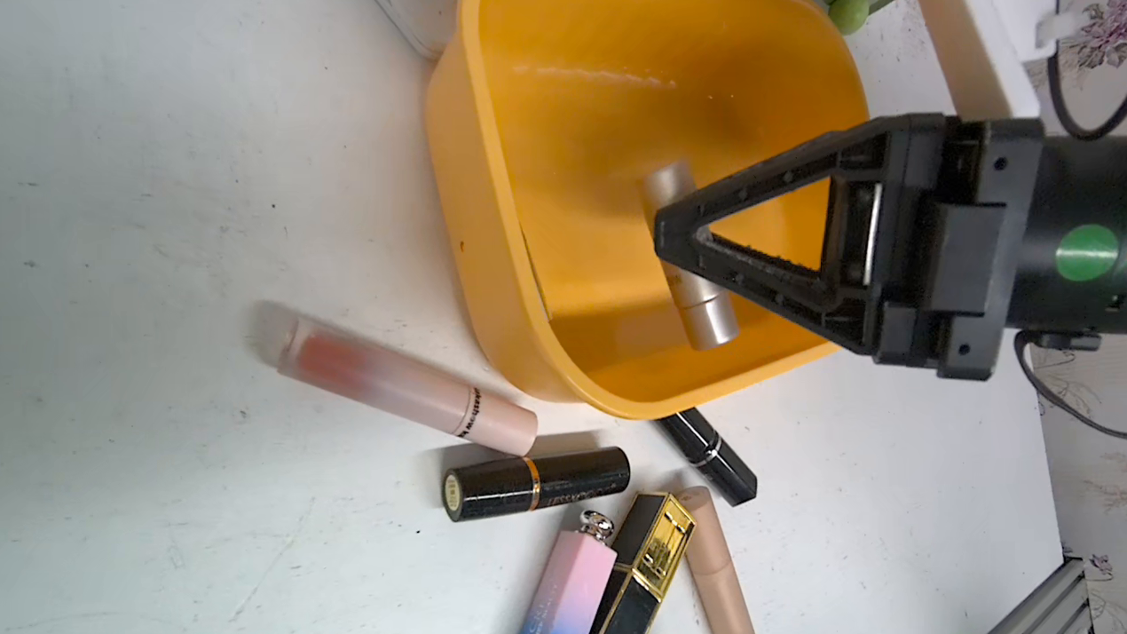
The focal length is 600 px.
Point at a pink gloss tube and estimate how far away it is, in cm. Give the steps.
Pixel: (347, 366)
Opposite edges: (286, 343), (535, 436)
Apparent span = √((535 − 286)² + (436 − 343)²) = 266 px
True span ≈ 9.0 cm
Depth = focal length × true span ÷ apparent span = 600 × 9.0 ÷ 266 = 20.3 cm
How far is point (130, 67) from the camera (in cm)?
18.0
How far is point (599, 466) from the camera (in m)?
0.252
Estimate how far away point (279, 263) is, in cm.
20.0
